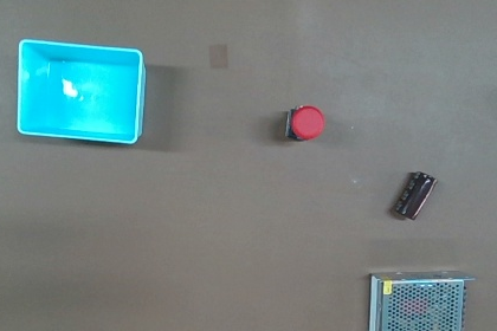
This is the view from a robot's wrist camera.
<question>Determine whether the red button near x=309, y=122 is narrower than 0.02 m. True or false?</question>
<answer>False.</answer>
